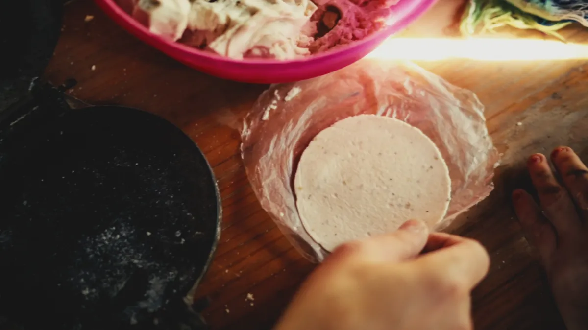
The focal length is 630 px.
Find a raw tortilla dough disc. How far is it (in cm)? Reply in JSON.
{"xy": [369, 180], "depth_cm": 53.1}
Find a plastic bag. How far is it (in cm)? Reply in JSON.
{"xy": [354, 98], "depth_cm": 56.1}
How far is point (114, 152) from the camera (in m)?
0.498
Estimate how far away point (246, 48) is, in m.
0.480
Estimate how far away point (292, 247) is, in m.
0.509
